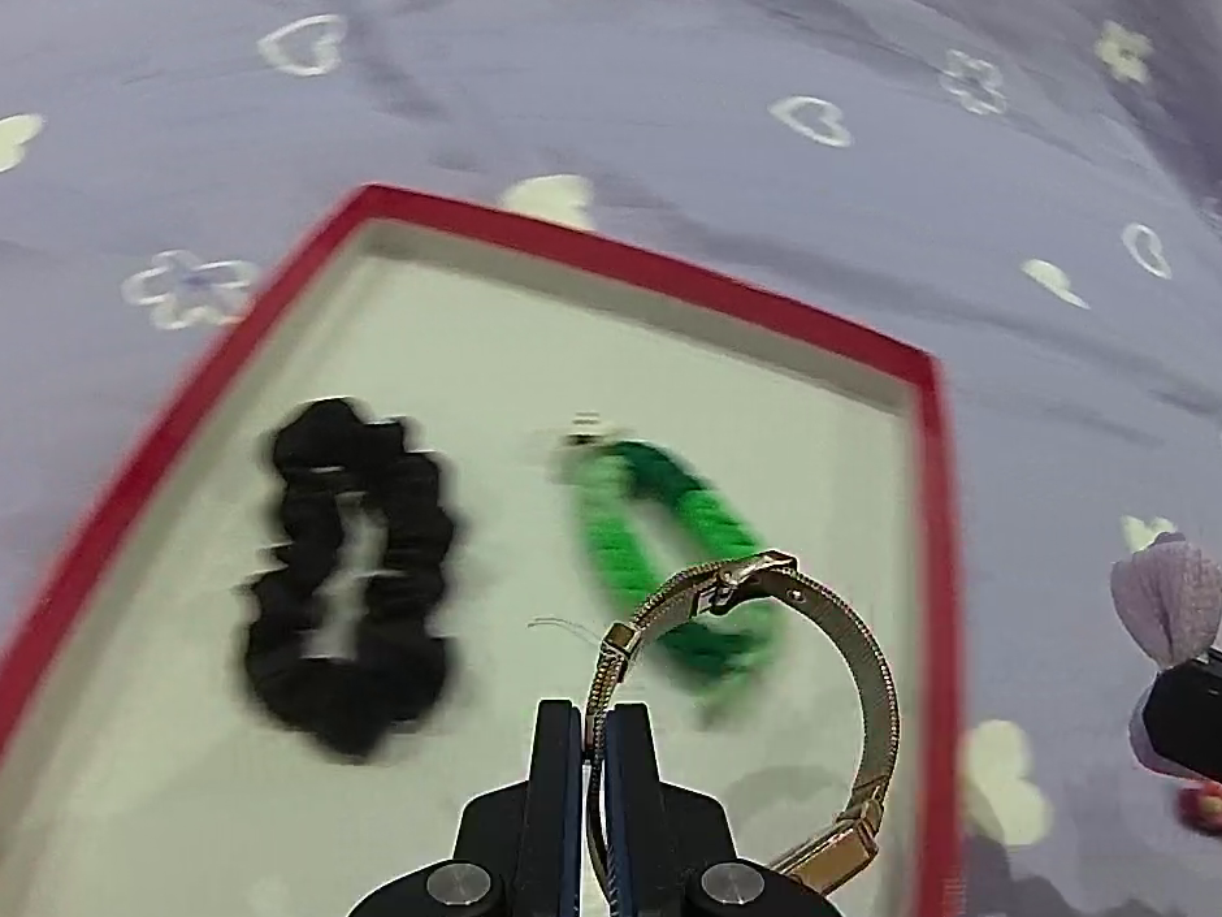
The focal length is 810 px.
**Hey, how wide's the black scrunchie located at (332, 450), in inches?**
Around 1.7 inches

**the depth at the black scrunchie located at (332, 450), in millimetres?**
Around 197 millimetres

